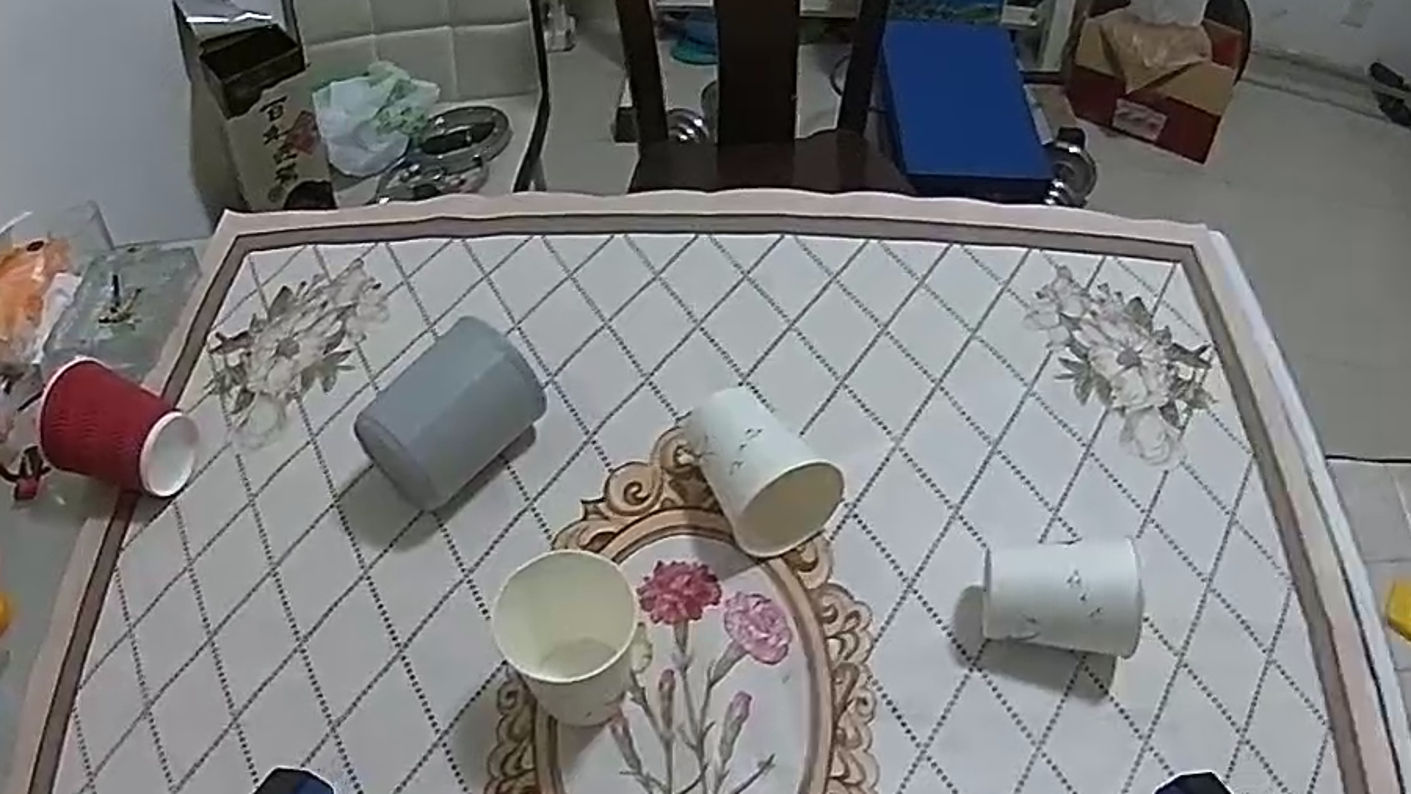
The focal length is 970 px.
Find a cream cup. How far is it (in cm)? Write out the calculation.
Position in the image: (569, 637)
Opposite edges: (491, 625), (632, 649)
Size in the image = sqrt((632 - 491)^2 + (649 - 625)^2) = 143 px
Real size ≈ 7.4 cm
Distance = focal length * real size / size in the image = 970 * 7.4 / 143 = 50.2 cm
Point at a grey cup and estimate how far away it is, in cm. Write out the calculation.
Position in the image: (450, 433)
Opposite edges: (409, 365), (497, 467)
Size in the image = sqrt((497 - 409)^2 + (467 - 365)^2) = 135 px
Real size ≈ 8.5 cm
Distance = focal length * real size / size in the image = 970 * 8.5 / 135 = 61.1 cm
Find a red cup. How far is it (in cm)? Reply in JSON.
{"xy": [115, 429], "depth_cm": 56.3}
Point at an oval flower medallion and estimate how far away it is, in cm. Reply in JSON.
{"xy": [701, 710], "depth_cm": 53.3}
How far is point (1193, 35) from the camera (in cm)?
186.2
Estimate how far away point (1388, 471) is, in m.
1.009
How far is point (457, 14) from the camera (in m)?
1.304
